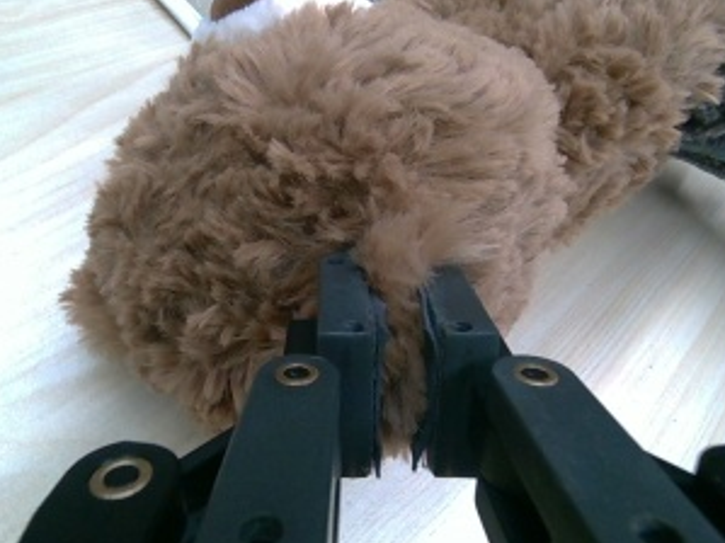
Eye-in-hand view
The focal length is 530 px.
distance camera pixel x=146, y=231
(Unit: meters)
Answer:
about 0.125 m
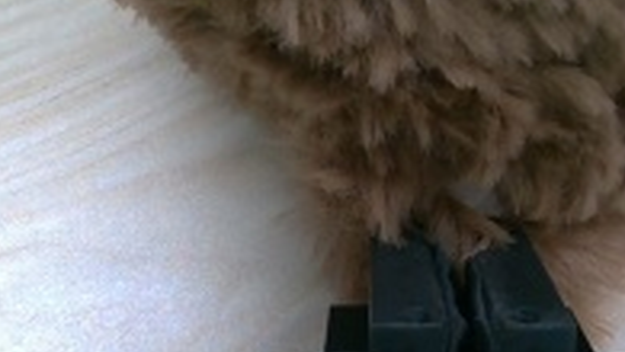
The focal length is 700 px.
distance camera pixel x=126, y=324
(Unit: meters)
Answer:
about 0.113 m
